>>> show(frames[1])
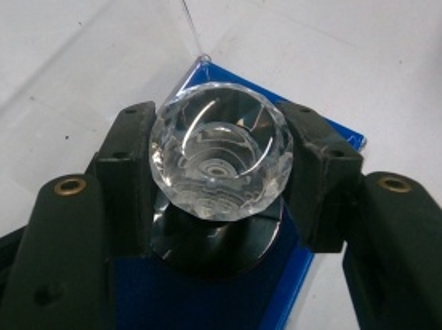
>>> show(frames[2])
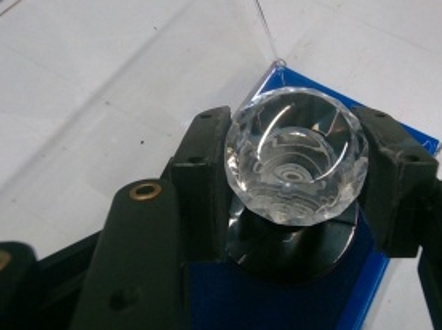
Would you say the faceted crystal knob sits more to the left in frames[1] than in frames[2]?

yes

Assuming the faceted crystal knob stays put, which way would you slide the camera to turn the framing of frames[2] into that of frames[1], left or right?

right

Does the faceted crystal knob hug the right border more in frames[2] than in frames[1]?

yes

